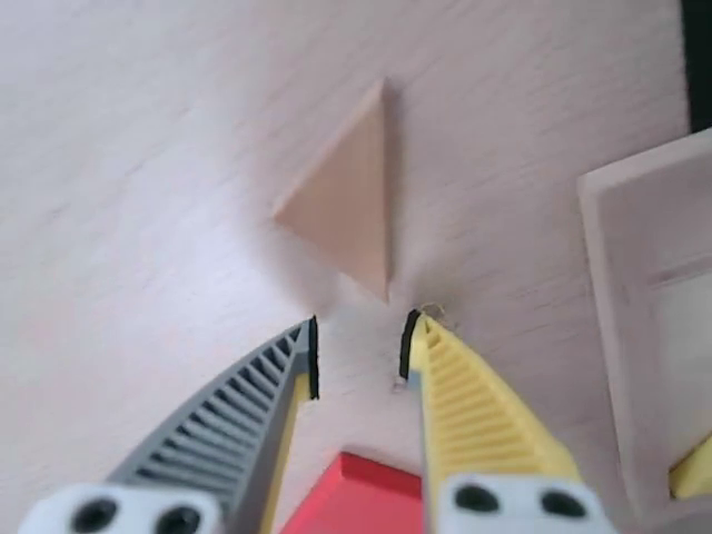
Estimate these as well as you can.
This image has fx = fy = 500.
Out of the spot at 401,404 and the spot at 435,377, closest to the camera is the spot at 435,377.
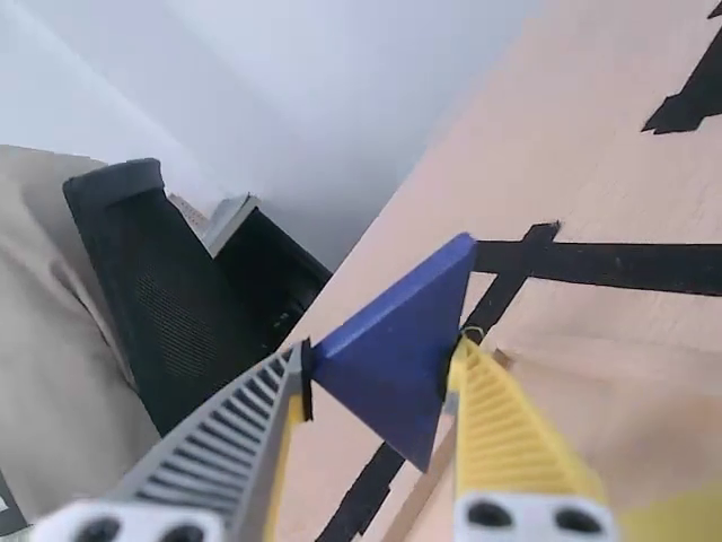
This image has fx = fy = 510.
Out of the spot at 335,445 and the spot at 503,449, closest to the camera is the spot at 503,449.
